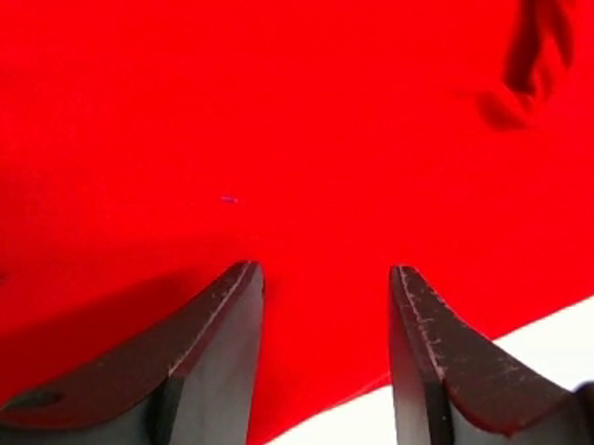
In this image, the depth of the spot at pixel (x=73, y=214) is roughly 5.9in.
In this image, the depth of the spot at pixel (x=324, y=444) is roughly 8.8in.
The spot at pixel (x=490, y=83) has a depth from the camera of 9.3in.
Of the two, the spot at pixel (x=534, y=272) and the spot at pixel (x=456, y=361), the one nearest the camera is the spot at pixel (x=456, y=361).
The range from the camera to the spot at pixel (x=264, y=267) is 7.4in.
The spot at pixel (x=277, y=418) sits 8.0in from the camera.
